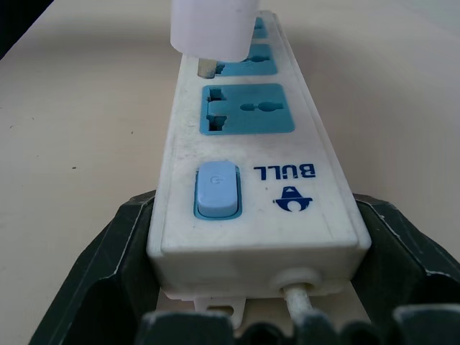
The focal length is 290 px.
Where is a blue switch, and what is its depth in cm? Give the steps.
Pixel: (216, 180)
Edges: (196, 189), (237, 189)
Apparent size = 237 - 196 = 41 px
Real size ≈ 1.0 cm
Depth = focal length × real size / apparent size = 290 × 1.0 / 41 = 7.1 cm
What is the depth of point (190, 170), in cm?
8.0
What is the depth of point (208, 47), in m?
0.07
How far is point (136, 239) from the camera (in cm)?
6.4
